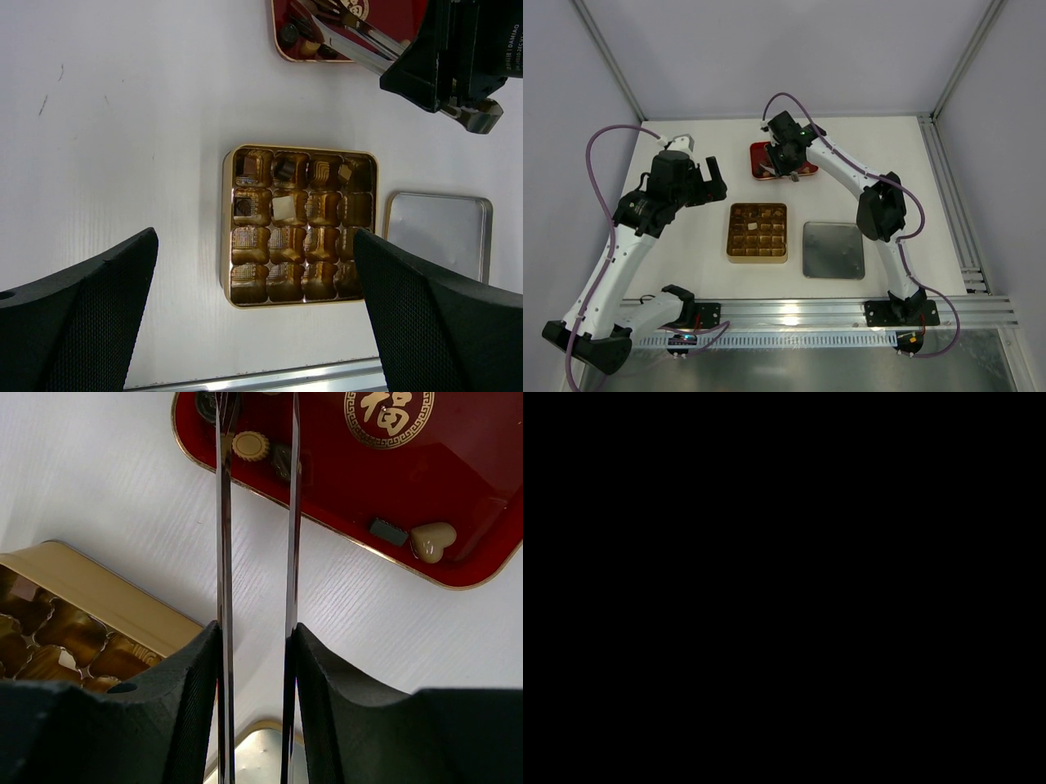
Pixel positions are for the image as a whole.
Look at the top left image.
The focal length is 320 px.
- In the direction the gripper is pointing, how far off is the cream square @ (283, 207) in inches?
- 6.2 inches.
- How much lateral travel brings the tool tip in line with the gold grid box @ (300, 224) in inches?
- Roughly 2.0 inches right.
- left/right distance from the fingertips to the cream square @ (283, 207)
Report lengths in inches.
- It comes to 1.2 inches right.
- In gripper-forward terms, how far away is the gold grid box @ (300, 224) from the tips in inches?
- About 5.7 inches.
